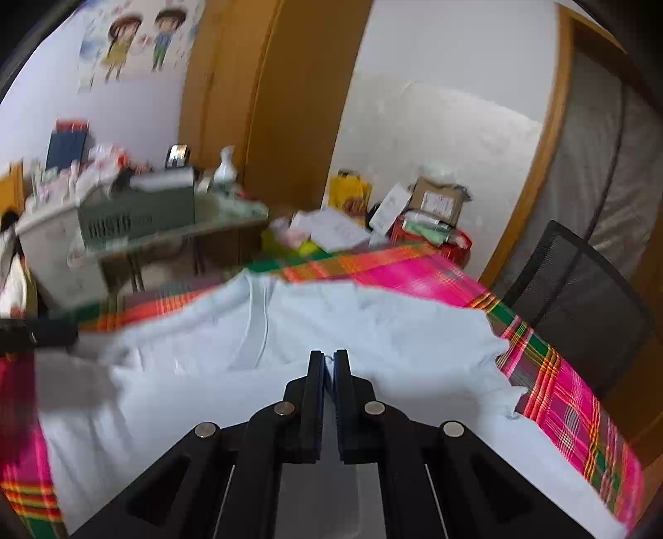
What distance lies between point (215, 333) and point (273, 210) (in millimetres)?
1067

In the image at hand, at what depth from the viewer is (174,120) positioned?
3.536 feet

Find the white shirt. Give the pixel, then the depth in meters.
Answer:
(289, 331), 0.198 meters

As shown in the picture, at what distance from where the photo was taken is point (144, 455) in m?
0.093

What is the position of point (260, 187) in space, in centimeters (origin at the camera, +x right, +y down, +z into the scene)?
(-30.9, -44.7, 101.0)

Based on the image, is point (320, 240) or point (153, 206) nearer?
point (153, 206)

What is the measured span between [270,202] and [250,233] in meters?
0.171

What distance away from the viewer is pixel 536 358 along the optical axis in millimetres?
248

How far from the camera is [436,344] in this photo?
0.738 feet

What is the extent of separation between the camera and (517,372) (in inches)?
8.88

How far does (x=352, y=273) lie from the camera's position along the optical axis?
0.305 m

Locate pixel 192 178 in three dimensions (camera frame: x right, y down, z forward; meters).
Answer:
(-0.360, -0.288, 0.542)

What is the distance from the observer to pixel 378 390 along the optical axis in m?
0.173

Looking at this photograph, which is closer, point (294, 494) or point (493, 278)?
point (294, 494)

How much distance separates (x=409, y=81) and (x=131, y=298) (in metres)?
1.258

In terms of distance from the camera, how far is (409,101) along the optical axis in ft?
2.850

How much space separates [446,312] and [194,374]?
25.9cm

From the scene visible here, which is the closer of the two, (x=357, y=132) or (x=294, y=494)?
(x=294, y=494)
